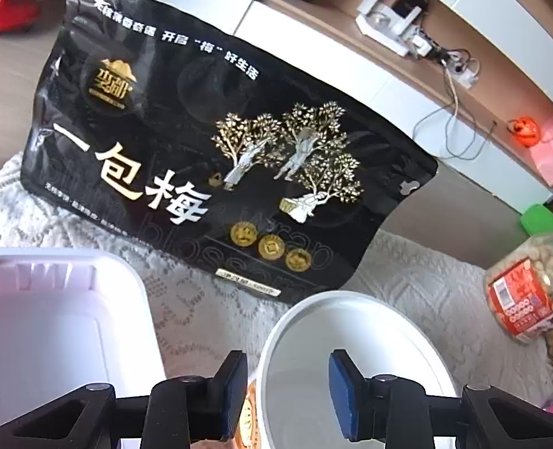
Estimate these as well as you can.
nearer the camera? the point at x=341, y=74 or the pale rectangular tub at x=43, y=337
[a] the point at x=341, y=74
[b] the pale rectangular tub at x=43, y=337
Answer: [b]
How far does the black snack bag at x=207, y=150 lie from the point of view of this shot?
[a] 38.5 centimetres
[b] 14.3 centimetres
[c] 23.4 centimetres
Answer: [c]
Which one is closer up, the point at x=231, y=318 or the point at x=331, y=20?
[a] the point at x=231, y=318
[b] the point at x=331, y=20
Answer: [a]
How far is the point at x=230, y=316 from me, looking through this camera?
[a] 29.8 centimetres
[b] 14.2 centimetres
Answer: [a]
i need the depth for the point at x=282, y=233
[a] 27.4 centimetres
[b] 18.8 centimetres
[c] 57.9 centimetres
[d] 39.8 centimetres
Answer: [a]
For the log: distance between the black snack bag at x=207, y=150 and the pale rectangular tub at x=43, y=337?
[a] 4.8 centimetres
[b] 14.7 centimetres
[c] 8.4 centimetres
Answer: [b]
Taking depth into account, what's the distance between the point at x=231, y=318 and the point at x=282, y=233?
[a] 5.0 centimetres
[b] 7.5 centimetres
Answer: [b]
